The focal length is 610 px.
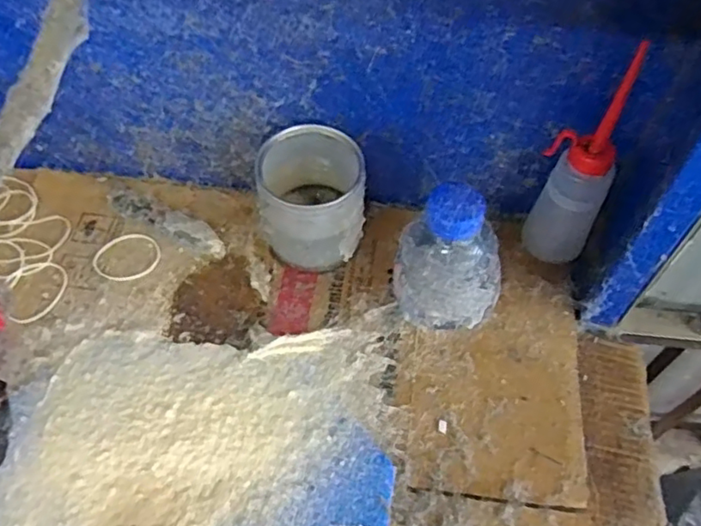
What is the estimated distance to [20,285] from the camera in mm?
495

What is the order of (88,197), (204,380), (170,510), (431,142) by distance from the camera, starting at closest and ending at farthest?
1. (170,510)
2. (204,380)
3. (431,142)
4. (88,197)

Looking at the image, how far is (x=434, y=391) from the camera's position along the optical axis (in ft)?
1.47

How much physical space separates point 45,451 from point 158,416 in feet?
0.24

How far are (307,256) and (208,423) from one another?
0.15 metres

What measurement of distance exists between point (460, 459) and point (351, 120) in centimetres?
26.6

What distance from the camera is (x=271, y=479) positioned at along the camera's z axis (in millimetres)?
403

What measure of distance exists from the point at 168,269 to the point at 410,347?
209 millimetres

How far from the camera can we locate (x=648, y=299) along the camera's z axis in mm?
727

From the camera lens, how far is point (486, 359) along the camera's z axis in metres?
0.46

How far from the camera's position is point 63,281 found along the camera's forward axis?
0.50 m

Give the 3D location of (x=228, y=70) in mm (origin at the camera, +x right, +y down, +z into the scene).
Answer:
(-88, -140, 451)

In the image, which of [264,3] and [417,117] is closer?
[264,3]

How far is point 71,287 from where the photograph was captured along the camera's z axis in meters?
0.50

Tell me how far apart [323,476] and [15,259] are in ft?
1.02

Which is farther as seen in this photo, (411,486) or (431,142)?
(431,142)

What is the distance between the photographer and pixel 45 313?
0.48m

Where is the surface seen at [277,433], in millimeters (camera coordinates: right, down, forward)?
(-50, 119, 421)

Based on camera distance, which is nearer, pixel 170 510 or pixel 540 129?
pixel 170 510

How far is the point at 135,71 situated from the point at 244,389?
9.83 inches

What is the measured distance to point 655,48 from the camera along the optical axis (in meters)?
0.40

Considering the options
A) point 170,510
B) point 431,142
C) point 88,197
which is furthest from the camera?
point 88,197

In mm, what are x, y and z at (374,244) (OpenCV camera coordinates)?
(21, -16, 524)
